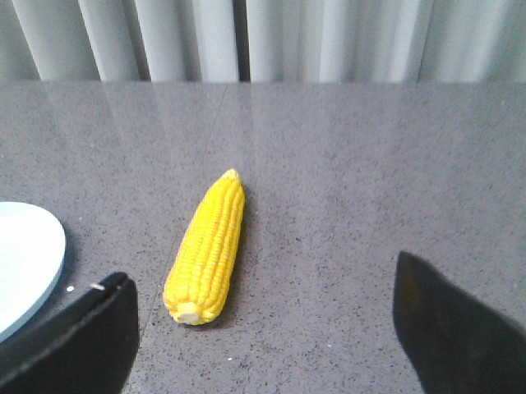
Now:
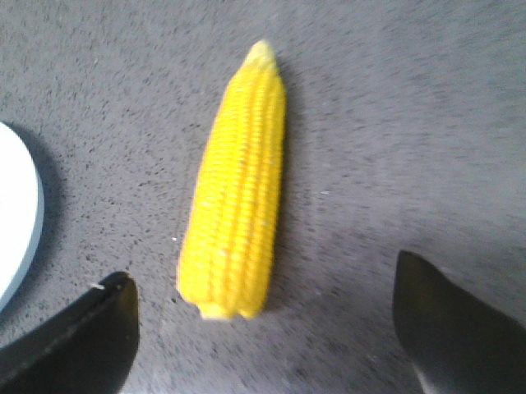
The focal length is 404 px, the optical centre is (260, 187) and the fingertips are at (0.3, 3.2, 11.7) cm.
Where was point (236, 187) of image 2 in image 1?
[210, 235]
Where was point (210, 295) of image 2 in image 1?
[188, 293]
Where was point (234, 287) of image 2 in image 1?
[204, 288]
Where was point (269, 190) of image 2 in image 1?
[232, 241]
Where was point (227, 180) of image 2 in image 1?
[204, 232]
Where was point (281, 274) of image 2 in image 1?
[234, 305]
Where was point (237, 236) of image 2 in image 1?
[209, 260]
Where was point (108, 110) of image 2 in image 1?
[120, 209]
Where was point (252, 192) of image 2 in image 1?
[221, 239]
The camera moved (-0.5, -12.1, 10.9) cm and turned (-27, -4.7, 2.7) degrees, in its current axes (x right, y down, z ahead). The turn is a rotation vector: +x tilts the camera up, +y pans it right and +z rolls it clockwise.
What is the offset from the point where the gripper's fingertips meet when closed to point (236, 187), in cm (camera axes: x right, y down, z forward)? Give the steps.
Match in image 1: (210, 235)
Lens distortion: small
Without the rotation = (210, 235) rotated by (27, 4.7, -2.7) degrees = (240, 40)
Parallax in y = 40 - 187 = -147 px
Pixels from centre = 40 - 187 = -147 px
Depth = (focal length * move down - pixels from centre * move ahead) / parallax = (404 * (-12.1) - (-147) * 10.9) / (-147) = (-4888.4 - (-1602.3)) / (-147) = -3286.1 / (-147) = 22.4 cm
Right of the camera = (x - centre x) * depth / focal length = (236 - 260) * 22.4 / 404 = -1.3 cm
Down from the camera = (y - centre y) * depth / focal length = (187 - 187) * 22.4 / 404 = 0.0 cm
Offset = (right, down, depth) - fingertips = (-1.3, 0.0, 22.4) - (0.3, 3.2, 11.7) = (-1.6, -3.2, 10.7) cm
Between the fingers? no
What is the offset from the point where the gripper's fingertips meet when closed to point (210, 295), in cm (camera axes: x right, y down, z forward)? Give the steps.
Match in image 1: (188, 293)
Lens distortion: small
Without the rotation = (188, 293) rotated by (27, 4.7, -2.7) degrees = (223, 101)
Parallax in y = 101 - 295 = -194 px
Pixels from centre = 101 - 187 = -86 px
Depth = (focal length * move down - pixels from centre * move ahead) / parallax = (404 * (-12.1) - (-86) * 10.9) / (-194) = (-4888.4 - (-937.4)) / (-194) = -3951 / (-194) = 20.4 cm
Right of the camera = (x - centre x) * depth / focal length = (210 - 260) * 20.4 / 404 = -2.5 cm
Down from the camera = (y - centre y) * depth / focal length = (295 - 187) * 20.4 / 404 = 5.5 cm
Offset = (right, down, depth) - fingertips = (-2.5, 5.5, 20.4) - (0.3, 3.2, 11.7) = (-2.8, 2.3, 8.7) cm
Between the fingers? no
